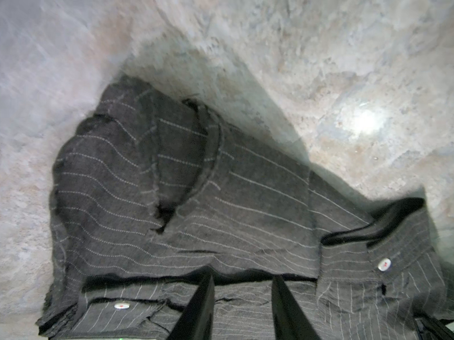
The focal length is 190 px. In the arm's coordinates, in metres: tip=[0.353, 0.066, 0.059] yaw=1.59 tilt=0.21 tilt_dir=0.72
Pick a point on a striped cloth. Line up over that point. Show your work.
Striped cloth: pixel (152, 187)
Going straight down, the gripper lands at: (234, 232)
Error right in the image ~ -0.036 m
Error up in the image ~ 0.042 m
Image right, in the arm's axes = (cos(yaw), sin(yaw)) = (cos(1.59), sin(1.59)) = (-0.019, 1.000)
Image up, in the arm's axes = (-sin(yaw), cos(yaw)) = (-1.000, -0.019)
Move = error right * image right + error up * image up = -0.036 * (-0.019, 1.000) + 0.042 * (-1.000, -0.019) = (-0.041, -0.037) m
Goal = tip + move = (0.353, 0.066) + (-0.041, -0.037) = (0.312, 0.029) m
Distance to move = sqrt((-0.041)**2 + (-0.037)**2) = 0.055 m
Lined up before the move (within 0.02 m)? 0.055 >= 0.02, so no
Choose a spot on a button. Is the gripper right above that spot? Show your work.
Button: pixel (385, 263)
Going straight down, the gripper lands at: (234, 232)
Error right in the image ~ 0.138 m
Error up in the image ~ -0.069 m
Image right, in the arm's axes = (cos(yaw), sin(yaw)) = (cos(1.59), sin(1.59)) = (-0.019, 1.000)
Image up, in the arm's axes = (-sin(yaw), cos(yaw)) = (-1.000, -0.019)
Move = error right * image right + error up * image up = 0.138 * (-0.019, 1.000) + (-0.069) * (-1.000, -0.019) = (0.066, 0.139) m
Goal = tip + move = (0.353, 0.066) + (0.066, 0.139) = (0.419, 0.205) m
Distance to move = sqrt(0.066**2 + 0.139**2) = 0.154 m
Lined up (within 0.02 m)? 0.154 >= 0.02, so no
